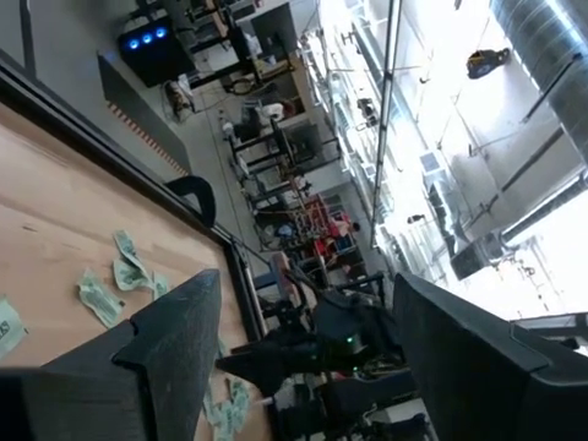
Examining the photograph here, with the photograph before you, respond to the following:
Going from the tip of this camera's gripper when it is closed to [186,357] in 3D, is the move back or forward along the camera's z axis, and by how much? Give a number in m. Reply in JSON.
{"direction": "back", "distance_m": 0.029}

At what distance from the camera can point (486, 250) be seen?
377.9 cm

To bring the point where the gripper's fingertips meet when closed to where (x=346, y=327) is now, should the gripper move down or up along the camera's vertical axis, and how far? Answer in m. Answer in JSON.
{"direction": "down", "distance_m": 0.114}

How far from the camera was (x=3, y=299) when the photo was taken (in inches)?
9.69

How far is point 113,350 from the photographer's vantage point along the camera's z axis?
0.062m

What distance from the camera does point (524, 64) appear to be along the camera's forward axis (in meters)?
2.434

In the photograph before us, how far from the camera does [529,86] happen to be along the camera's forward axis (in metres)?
2.949

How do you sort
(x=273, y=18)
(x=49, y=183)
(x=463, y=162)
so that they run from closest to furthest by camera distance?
(x=49, y=183) < (x=273, y=18) < (x=463, y=162)

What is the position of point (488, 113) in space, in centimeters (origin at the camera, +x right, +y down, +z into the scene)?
(168.0, -93.1, 350.9)

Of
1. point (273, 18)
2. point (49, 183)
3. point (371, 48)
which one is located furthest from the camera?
point (371, 48)

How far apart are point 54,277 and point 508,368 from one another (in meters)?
0.325

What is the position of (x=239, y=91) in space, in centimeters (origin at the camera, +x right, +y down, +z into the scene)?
(-60.9, -143.0, 438.0)

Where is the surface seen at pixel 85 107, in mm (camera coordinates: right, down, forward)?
(-1155, -626, 2136)

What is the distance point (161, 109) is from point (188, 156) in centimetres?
48.6

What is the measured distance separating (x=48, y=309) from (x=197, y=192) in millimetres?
429

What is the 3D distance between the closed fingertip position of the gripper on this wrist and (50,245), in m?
0.285

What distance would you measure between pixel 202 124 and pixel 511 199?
315.2 cm

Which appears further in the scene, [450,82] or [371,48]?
[371,48]

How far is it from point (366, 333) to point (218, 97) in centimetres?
434.4

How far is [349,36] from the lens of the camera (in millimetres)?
4539

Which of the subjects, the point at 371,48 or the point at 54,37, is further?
the point at 371,48

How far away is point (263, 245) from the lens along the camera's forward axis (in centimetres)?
446.6

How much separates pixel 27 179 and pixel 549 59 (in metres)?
2.685

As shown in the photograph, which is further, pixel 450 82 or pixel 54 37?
pixel 450 82

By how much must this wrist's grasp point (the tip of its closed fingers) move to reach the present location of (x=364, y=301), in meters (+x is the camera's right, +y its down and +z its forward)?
(0.086, 0.087, 0.415)

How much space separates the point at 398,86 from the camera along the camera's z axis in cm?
448.7

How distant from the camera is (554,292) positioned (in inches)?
129.82
